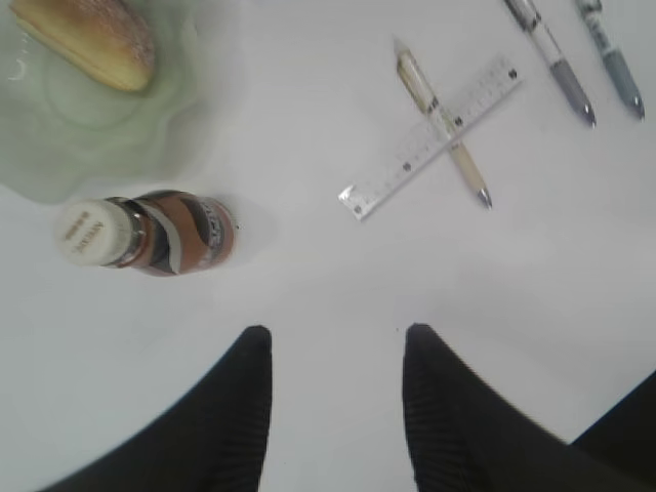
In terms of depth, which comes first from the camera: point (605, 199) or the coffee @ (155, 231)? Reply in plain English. Point (605, 199) and the coffee @ (155, 231) differ in depth, and the closer of them is the coffee @ (155, 231).
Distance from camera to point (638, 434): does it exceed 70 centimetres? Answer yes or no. no
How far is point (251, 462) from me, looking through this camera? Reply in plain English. Measured from the camera, point (251, 462) is 9.8 centimetres away.
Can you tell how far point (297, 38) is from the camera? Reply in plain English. The z-distance from the camera to point (297, 38) is 40.1 centimetres.
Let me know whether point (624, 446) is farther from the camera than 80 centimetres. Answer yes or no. no
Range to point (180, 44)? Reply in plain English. From the viewpoint of this photo, point (180, 44) is 38.7 centimetres away.
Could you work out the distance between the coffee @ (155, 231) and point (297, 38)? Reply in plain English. The Euclidean distance from the coffee @ (155, 231) to point (297, 38) measures 20.9 centimetres.
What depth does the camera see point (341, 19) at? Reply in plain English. Measured from the camera, point (341, 19) is 39.8 centimetres away.
